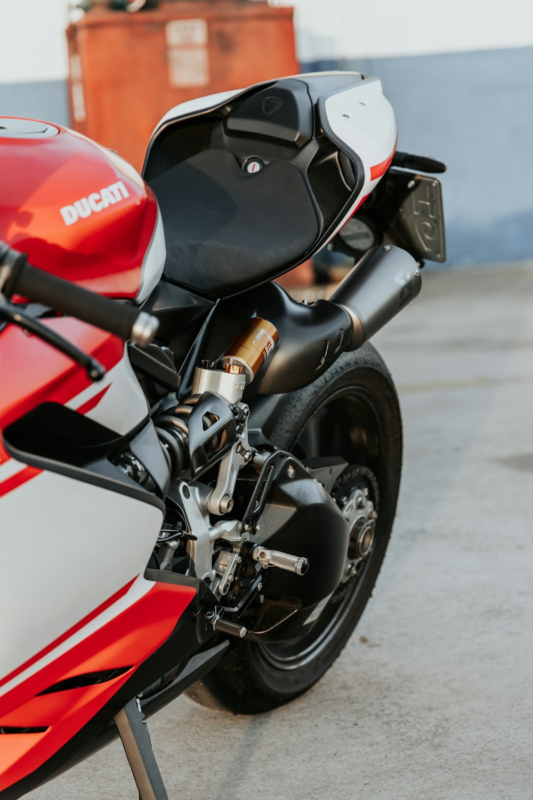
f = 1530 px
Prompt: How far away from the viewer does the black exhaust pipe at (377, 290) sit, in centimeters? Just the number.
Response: 252

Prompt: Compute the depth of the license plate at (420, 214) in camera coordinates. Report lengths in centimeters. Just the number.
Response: 265

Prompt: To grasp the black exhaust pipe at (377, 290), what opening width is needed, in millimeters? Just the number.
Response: 107

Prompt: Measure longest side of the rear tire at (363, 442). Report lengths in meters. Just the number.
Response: 0.67

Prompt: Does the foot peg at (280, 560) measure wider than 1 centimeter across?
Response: yes

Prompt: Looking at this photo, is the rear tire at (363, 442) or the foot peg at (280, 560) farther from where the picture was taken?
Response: rear tire

